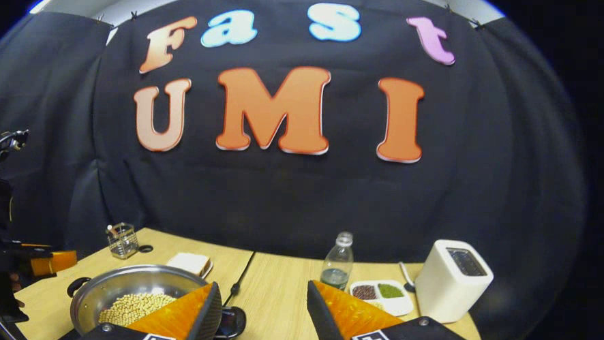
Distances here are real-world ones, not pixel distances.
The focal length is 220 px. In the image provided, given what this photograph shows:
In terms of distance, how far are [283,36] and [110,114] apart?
689 millimetres

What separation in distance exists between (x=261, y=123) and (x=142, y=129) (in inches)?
16.61

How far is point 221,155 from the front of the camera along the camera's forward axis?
676mm

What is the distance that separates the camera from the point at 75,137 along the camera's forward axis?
49.8 cm

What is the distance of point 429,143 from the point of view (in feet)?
2.067

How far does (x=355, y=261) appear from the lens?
69.4cm

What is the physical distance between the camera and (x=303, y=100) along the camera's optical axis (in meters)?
0.642

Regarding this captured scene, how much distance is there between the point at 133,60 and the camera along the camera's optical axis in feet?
1.953

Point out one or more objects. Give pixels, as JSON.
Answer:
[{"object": "white box", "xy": [452, 280]}, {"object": "water bottle", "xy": [335, 263]}]

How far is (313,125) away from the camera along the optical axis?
0.650m

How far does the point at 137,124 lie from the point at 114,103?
15.9 centimetres

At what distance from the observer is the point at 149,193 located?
0.664m

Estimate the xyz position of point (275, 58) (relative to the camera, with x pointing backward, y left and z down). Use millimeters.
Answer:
(-624, 62, -400)

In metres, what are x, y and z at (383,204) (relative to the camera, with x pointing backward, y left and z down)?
(-0.665, -0.258, 0.109)

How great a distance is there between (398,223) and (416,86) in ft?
1.635
